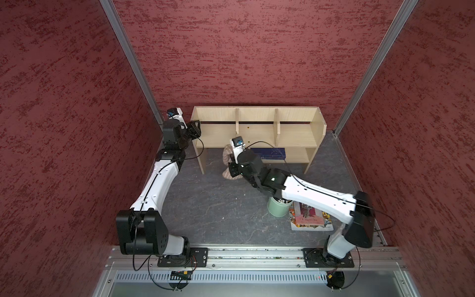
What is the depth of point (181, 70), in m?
0.938
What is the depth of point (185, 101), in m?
1.090
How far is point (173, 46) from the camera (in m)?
0.844
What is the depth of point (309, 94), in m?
1.054
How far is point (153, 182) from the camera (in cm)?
49.7
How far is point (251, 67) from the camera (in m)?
0.923
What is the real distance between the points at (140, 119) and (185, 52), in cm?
43.3
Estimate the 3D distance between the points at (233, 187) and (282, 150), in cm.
32.8
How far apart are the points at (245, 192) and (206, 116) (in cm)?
43.8
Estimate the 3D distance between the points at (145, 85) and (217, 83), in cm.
39.2
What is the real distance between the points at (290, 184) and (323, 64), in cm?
71.9
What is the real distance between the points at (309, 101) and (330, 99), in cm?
12.1
